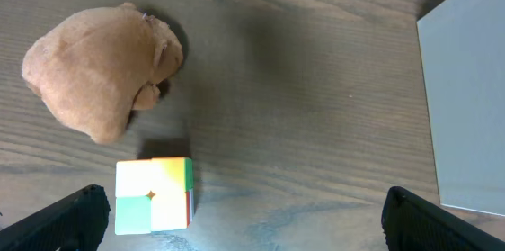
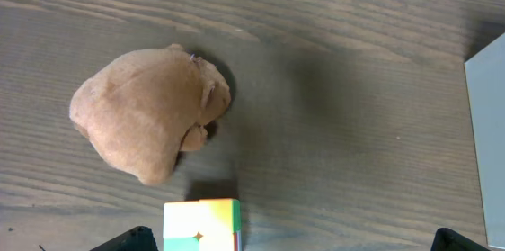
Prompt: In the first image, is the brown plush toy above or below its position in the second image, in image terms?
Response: above

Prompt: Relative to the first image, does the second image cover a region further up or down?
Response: up

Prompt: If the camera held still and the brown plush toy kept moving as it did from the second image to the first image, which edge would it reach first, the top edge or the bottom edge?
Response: the top edge

